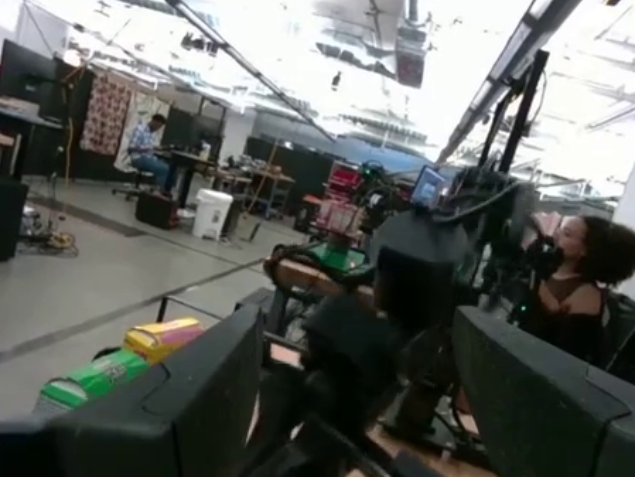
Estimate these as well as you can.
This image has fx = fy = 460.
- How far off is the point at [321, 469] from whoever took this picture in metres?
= 0.28
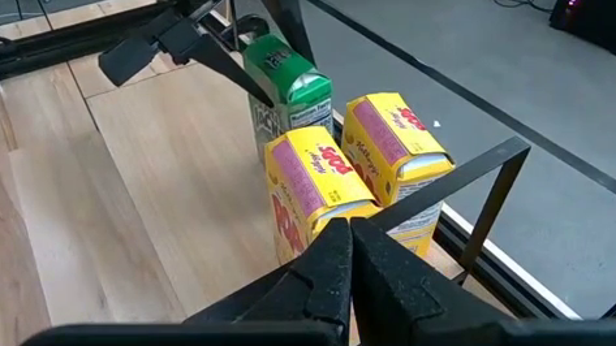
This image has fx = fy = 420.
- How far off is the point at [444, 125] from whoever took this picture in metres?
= 1.93
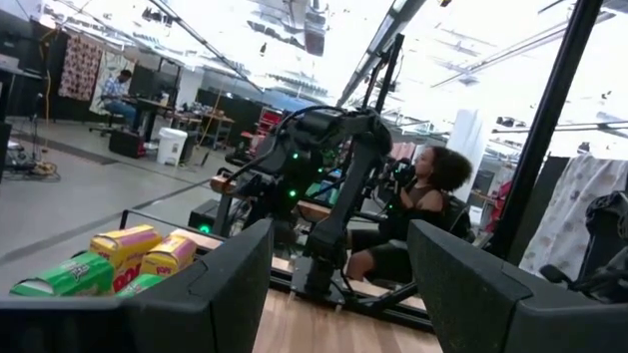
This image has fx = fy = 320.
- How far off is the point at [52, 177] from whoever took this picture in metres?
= 3.47
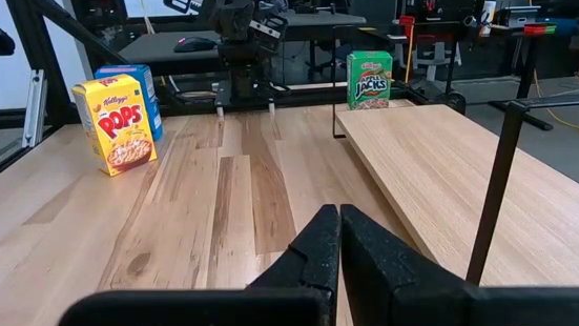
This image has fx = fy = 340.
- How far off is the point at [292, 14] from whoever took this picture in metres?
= 1.28
